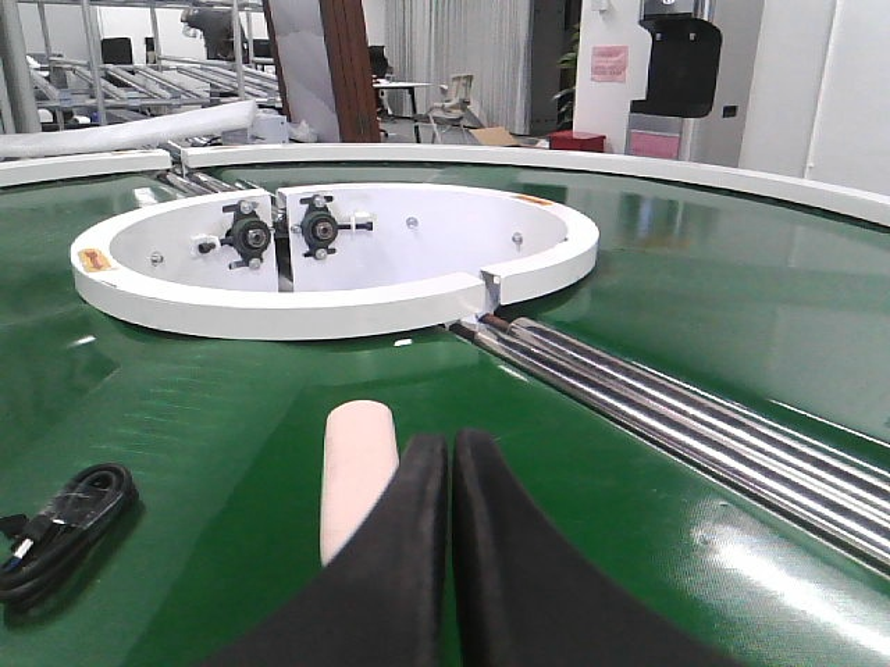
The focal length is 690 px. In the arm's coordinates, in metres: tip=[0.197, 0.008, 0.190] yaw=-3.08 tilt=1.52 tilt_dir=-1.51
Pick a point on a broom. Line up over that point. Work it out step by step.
Broom: pixel (356, 466)
Spot straight below the gripper: below the image
Offset right in the image ≈ -0.040 m
Offset up in the image ≈ 0.186 m
Image right, in the arm's axes = (cos(yaw), sin(yaw)) = (cos(-3.08), sin(-3.08)) = (-0.998, -0.062)
Image up, in the arm's axes = (-sin(yaw), cos(yaw)) = (0.062, -0.998)
Move = offset right · image right + offset up · image up = -0.040 · (-0.998, -0.062) + 0.186 · (0.062, -0.998) = (0.051, -0.183) m
New position = tip + move = (0.197, 0.008) + (0.051, -0.183) = (0.248, -0.175) m
Distance to move = √(0.051² + (-0.183)²) = 0.190 m
Lined up before moving (within 0.02 m)? 0.190 ≥ 0.02, so no
